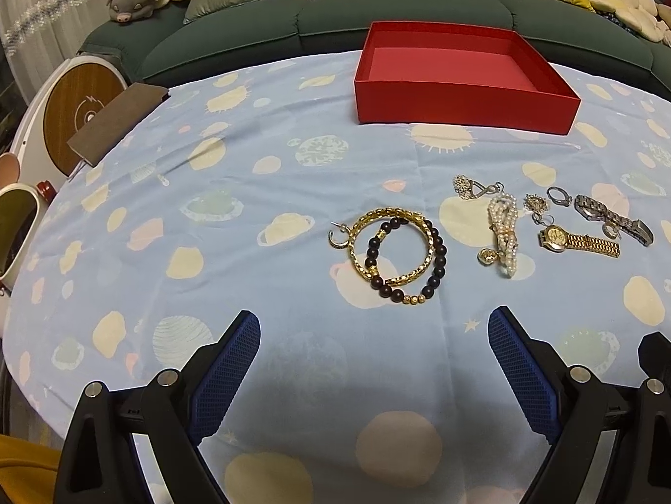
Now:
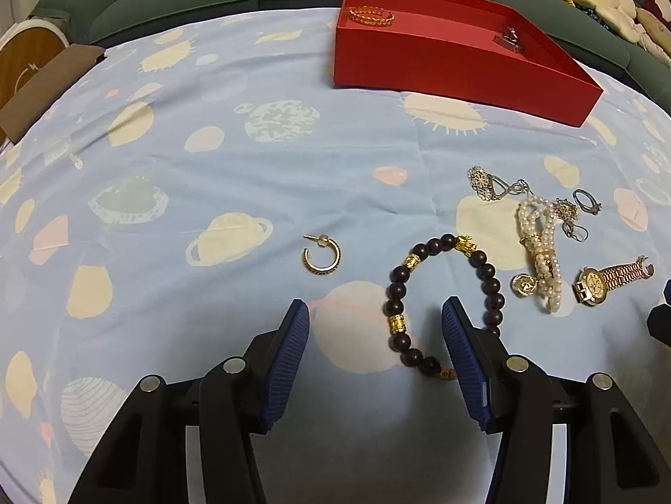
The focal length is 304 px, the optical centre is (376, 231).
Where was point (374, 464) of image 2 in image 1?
[365, 368]
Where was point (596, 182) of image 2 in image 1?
[575, 180]
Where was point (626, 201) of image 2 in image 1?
[605, 194]
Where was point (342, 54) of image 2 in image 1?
[361, 100]
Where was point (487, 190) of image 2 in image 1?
[467, 191]
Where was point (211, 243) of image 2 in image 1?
[274, 232]
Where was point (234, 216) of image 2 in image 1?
[289, 215]
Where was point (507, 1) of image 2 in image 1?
[527, 18]
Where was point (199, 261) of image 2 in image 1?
[265, 242]
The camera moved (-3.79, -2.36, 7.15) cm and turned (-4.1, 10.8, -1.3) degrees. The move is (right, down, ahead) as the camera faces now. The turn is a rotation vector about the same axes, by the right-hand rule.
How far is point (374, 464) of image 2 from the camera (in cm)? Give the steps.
Match in image 1: (365, 368)
Lens distortion: too large to triangulate
Depth ≈ 9.2 cm
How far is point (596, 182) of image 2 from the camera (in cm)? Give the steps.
Match in image 1: (575, 180)
Lens distortion: too large to triangulate
Depth ≈ 19.7 cm
